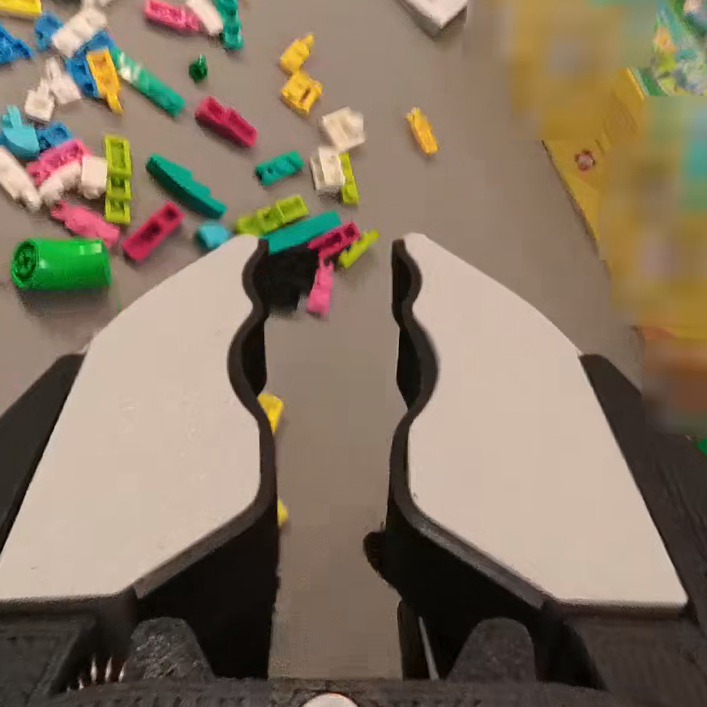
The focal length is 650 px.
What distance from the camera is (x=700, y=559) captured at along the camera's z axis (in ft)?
0.23

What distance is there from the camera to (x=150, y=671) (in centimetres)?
5.9

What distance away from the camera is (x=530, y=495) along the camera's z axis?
75 millimetres

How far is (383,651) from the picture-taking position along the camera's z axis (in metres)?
0.24

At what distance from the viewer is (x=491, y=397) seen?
0.09 m

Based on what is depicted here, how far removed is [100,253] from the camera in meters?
0.20

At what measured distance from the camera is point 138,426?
8.1 cm
